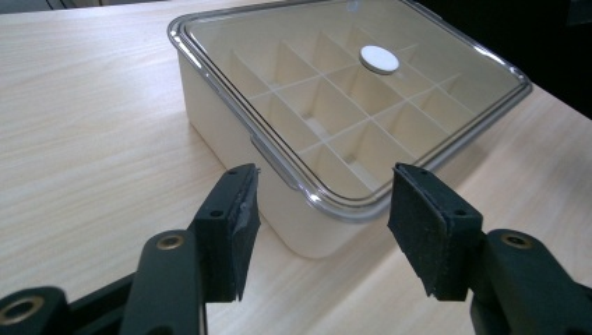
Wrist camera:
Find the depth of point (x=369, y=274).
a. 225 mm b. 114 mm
a
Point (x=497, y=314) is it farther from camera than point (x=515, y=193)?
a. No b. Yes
a
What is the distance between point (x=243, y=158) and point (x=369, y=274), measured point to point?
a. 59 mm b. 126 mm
b
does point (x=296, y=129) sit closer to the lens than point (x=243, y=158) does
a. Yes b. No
b
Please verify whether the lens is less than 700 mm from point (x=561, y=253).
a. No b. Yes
b
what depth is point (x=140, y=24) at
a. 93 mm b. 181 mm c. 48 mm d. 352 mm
d
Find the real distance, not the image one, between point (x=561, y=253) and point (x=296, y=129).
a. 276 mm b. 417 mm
a
